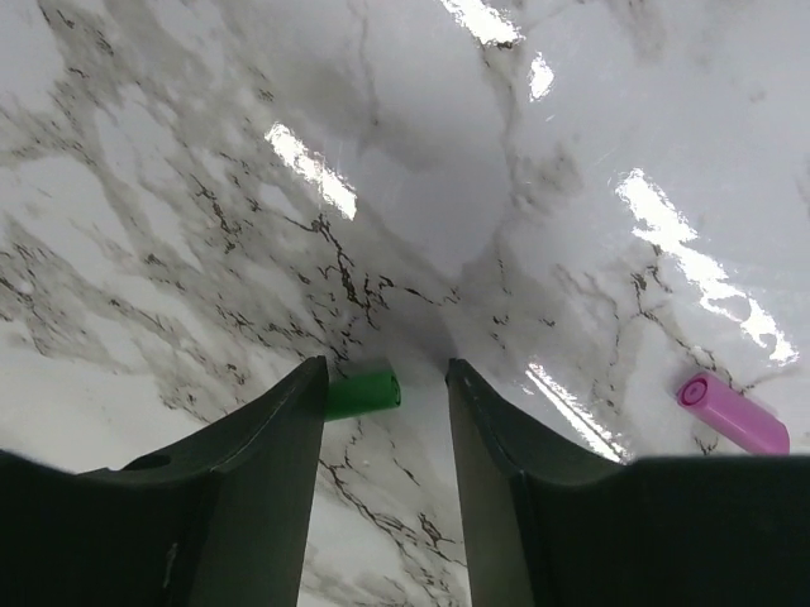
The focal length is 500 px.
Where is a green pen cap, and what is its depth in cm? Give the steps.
Pixel: (365, 393)
Opposite edges: (357, 378), (364, 412)
Span in pixels = √((364 − 357)² + (412 − 378)²) = 35 px
Physical span ≈ 1.1 cm
Distance from the camera = focal length × physical span ÷ span in pixels = 500 × 1.1 ÷ 35 = 15.7 cm
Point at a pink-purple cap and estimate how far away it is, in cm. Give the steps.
Pixel: (733, 412)
Opposite edges: (722, 436), (748, 398)
Span in pixels = √((748 − 722)² + (436 − 398)²) = 46 px
Physical span ≈ 1.3 cm
Distance from the camera = focal length × physical span ÷ span in pixels = 500 × 1.3 ÷ 46 = 14.1 cm
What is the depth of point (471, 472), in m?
0.10
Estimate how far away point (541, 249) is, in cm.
13.5
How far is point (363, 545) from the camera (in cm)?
18.6
